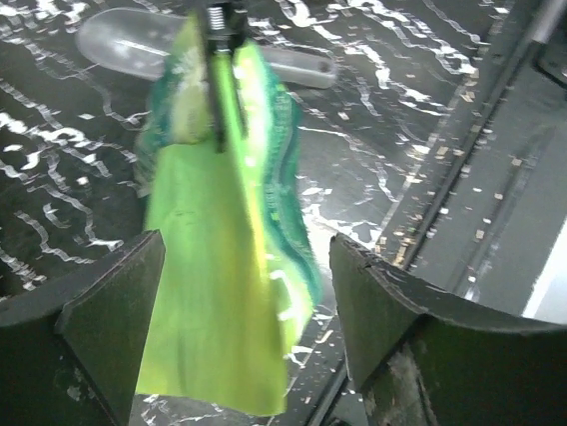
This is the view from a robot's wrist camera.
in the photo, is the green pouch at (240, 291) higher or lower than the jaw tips lower
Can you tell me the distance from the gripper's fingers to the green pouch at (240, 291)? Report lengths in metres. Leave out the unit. 0.030
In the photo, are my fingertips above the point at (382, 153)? no
